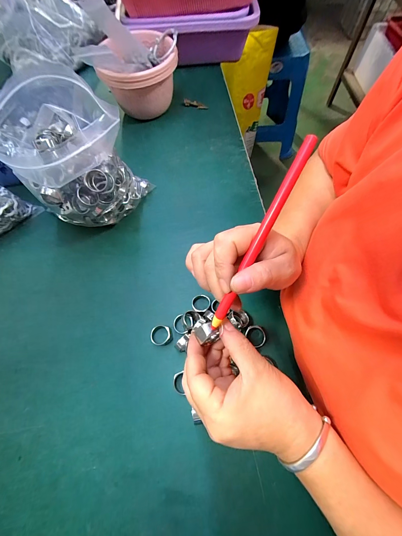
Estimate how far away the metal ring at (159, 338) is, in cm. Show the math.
Opposite edges: (149, 335), (172, 335)
Real size ≈ 3.0 cm
Apparent size = 172 − 149 = 23 px
Focal length ≈ 240 px
Depth = focal length × real size ÷ apparent size = 240 × 3.0 ÷ 23 = 31.3 cm
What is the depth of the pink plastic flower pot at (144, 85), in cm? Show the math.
Opposite edges: (140, 30), (140, 120)
Real size ≈ 16.9 cm
Apparent size = 120 − 30 = 90 px
Depth = focal length × real size ÷ apparent size = 240 × 16.9 ÷ 90 = 45.1 cm
